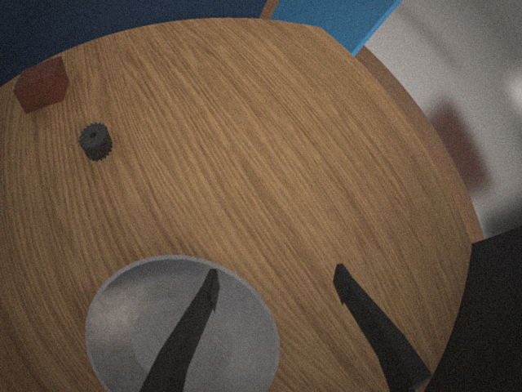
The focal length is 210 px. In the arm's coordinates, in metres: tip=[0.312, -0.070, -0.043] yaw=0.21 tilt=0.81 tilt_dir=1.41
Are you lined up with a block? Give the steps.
Block: at (51, 89)
Spot straight below the gripper: (254, 277)
Gap right in the picture ≈ -0.244 m
Gap up in the picture ≈ 0.162 m
Picture right, in the arm's axes = (cos(yaw), sin(yaw)) = (cos(0.21), sin(0.21)) = (0.978, 0.208)
Picture up, in the arm's axes = (-sin(yaw), cos(yaw)) = (-0.208, 0.978)
Move = gap right * picture right + gap up * picture up = -0.244 * (0.978, 0.208) + 0.162 * (-0.208, 0.978) = (-0.272, 0.108) m
Goal = tip + move = (0.312, -0.070) + (-0.272, 0.108) = (0.040, 0.038) m
Length of the move = sqrt((-0.272)^2 + 0.108^2) = 0.293 m
Lined up (within 0.02 m)? 0.293 >= 0.02, so no
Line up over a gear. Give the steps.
Gear: at (97, 144)
Spot straight below the gripper: (254, 277)
Gap right in the picture ≈ -0.146 m
Gap up in the picture ≈ 0.096 m
Picture right, in the arm's axes = (cos(yaw), sin(yaw)) = (cos(0.21), sin(0.21)) = (0.978, 0.208)
Picture up, in the arm's axes = (-sin(yaw), cos(yaw)) = (-0.208, 0.978)
Move = gap right * picture right + gap up * picture up = -0.146 * (0.978, 0.208) + 0.096 * (-0.208, 0.978) = (-0.163, 0.064) m
Goal = tip + move = (0.312, -0.070) + (-0.163, 0.064) = (0.149, -0.006) m
Length of the move = sqrt((-0.163)^2 + 0.064^2) = 0.175 m
Lined up to begin with (within 0.02 m)? 0.175 >= 0.02, so no
